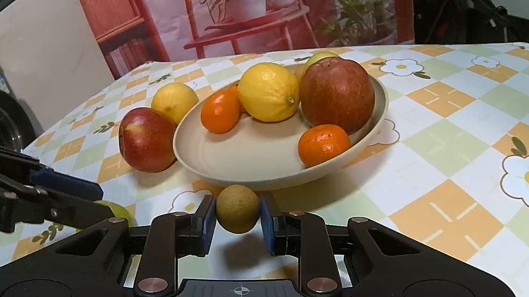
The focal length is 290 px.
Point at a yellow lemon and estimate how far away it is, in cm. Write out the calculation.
Pixel: (268, 91)
Endpoints: (266, 122), (269, 62)
Apparent span = √((269 - 266)² + (122 - 62)²) = 60 px
Physical span ≈ 5.4 cm
Depth = focal length · physical span / apparent span = 290 · 5.4 / 60 = 26.1 cm
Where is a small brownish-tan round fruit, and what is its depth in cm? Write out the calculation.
Pixel: (238, 214)
Endpoints: (238, 184), (238, 234)
Apparent span = 234 - 184 = 50 px
Physical span ≈ 2.4 cm
Depth = focal length · physical span / apparent span = 290 · 2.4 / 50 = 13.9 cm
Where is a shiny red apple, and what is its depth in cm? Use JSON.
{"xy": [147, 139], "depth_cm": 24.9}
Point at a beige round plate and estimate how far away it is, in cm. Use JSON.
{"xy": [251, 161], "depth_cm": 23.8}
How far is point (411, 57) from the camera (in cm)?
32.2
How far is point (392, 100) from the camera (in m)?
0.25
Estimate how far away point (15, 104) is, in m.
1.06
